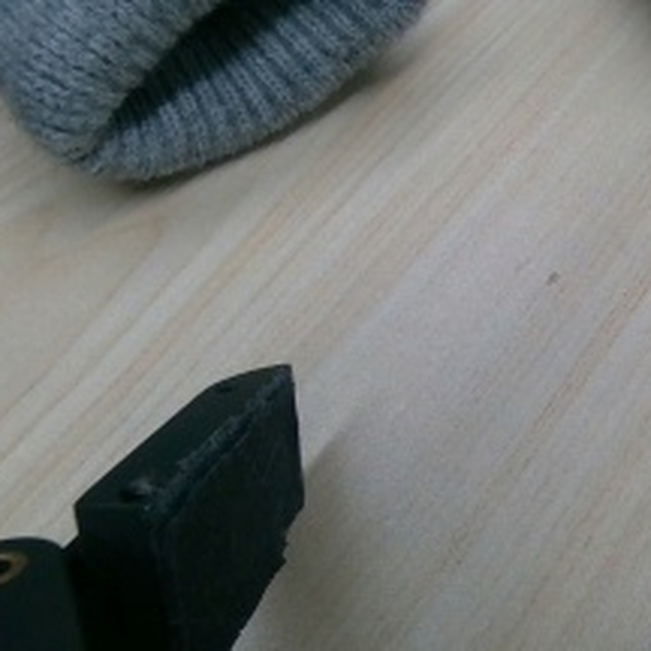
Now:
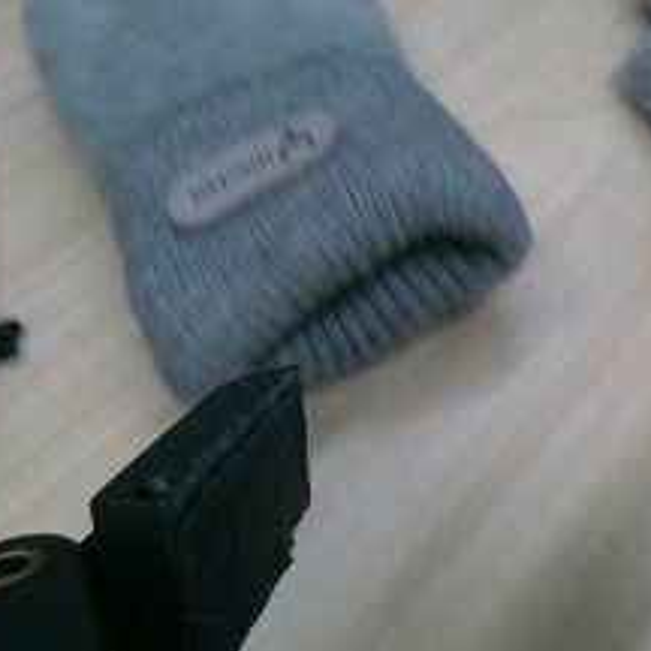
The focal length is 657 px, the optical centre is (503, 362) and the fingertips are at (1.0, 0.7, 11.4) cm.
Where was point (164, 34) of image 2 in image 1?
out of view
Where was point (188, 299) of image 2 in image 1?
[31, 8]
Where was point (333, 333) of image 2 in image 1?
[222, 85]
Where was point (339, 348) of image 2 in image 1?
[231, 107]
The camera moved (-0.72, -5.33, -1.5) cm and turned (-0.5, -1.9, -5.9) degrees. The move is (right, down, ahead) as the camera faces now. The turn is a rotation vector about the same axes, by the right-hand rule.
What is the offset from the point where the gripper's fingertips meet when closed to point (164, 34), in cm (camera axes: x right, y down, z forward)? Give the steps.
Same point in image 1: out of view, so can't triangulate
Depth ~ 17.6 cm
Right of the camera ~ -9.2 cm
Down from the camera ~ -8.9 cm
From the fingertips = (right, down, depth) - fingertips = (-9.2, -8.9, 17.6) - (1.0, 0.7, 11.4) = (-10.2, -9.6, 6.2) cm
Between the fingers? no
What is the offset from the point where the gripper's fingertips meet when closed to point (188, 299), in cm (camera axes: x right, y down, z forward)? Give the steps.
Same point in image 1: (31, 8)
Lens distortion: small
Corrected for the turn = (31, 8) rotated by (0.5, 1.9, 5.9) degrees = (99, -36)
Shift in y = -36 - 299 = -335 px
Pixels from centre = -36 - 362 = -398 px
Depth = (focal length * move down - pixels from centre * move ahead) / shift = (657 * (-5.33) - (-398) * (-1.5)) / (-335) = (-3501.81 - 597) / (-335) = -4098.81 / (-335) = 12.2 cm
Right of the camera = (x - centre x) * depth / focal length = (188 - 503) * 12.2 / 657 = -5.8 cm
Down from the camera = (y - centre y) * depth / focal length = (299 - 362) * 12.2 / 657 = -1.2 cm
From the fingertips = (right, down, depth) - fingertips = (-5.8, -1.2, 12.2) - (1.0, 0.7, 11.4) = (-6.8, -1.9, 0.8) cm
Between the fingers? no
